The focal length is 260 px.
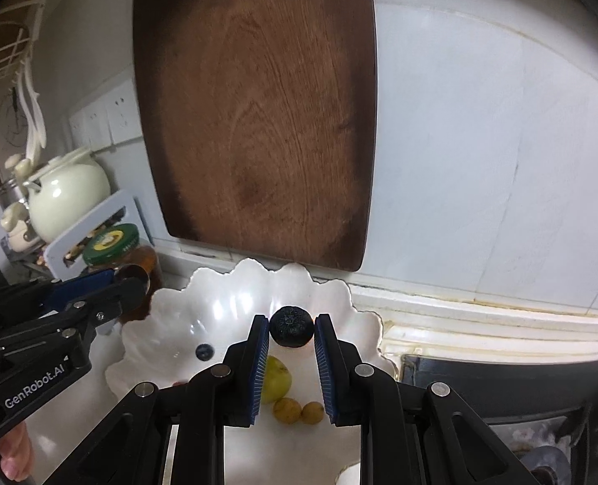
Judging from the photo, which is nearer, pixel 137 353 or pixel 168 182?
pixel 137 353

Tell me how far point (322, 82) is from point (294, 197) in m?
0.109

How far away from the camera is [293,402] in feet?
0.676

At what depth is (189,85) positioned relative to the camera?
20.5 cm

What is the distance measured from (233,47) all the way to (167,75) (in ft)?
0.283

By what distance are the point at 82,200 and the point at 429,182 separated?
43.7 centimetres

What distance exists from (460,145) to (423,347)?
233 mm

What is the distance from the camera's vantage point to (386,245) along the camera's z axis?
0.272m

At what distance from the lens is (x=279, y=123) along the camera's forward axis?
0.204 m

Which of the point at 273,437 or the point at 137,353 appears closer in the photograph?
the point at 273,437

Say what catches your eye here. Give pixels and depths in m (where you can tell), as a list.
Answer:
- large blueberry [292, 325]: 0.119 m
- black stove [516, 416]
- green fruit [277, 378]: 0.210 m

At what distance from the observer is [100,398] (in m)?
0.209

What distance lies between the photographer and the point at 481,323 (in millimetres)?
262

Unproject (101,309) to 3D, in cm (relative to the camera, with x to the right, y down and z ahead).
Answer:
(-10.0, 3.3, 9.9)

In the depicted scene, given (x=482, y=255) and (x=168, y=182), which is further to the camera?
(x=168, y=182)

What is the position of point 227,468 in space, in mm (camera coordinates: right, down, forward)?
(-64, 207, 160)

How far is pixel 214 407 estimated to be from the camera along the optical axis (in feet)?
0.192

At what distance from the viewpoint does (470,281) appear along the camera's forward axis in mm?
256
